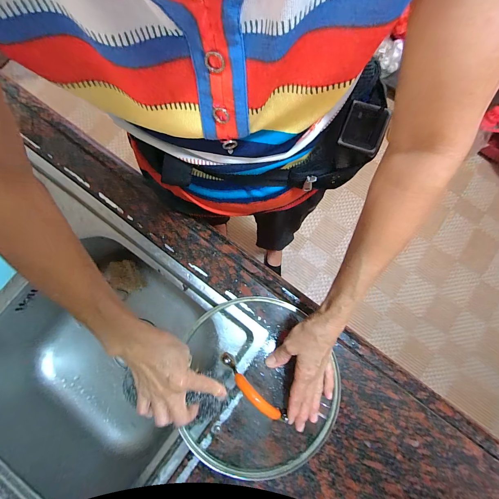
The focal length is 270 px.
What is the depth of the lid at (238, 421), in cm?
37.6
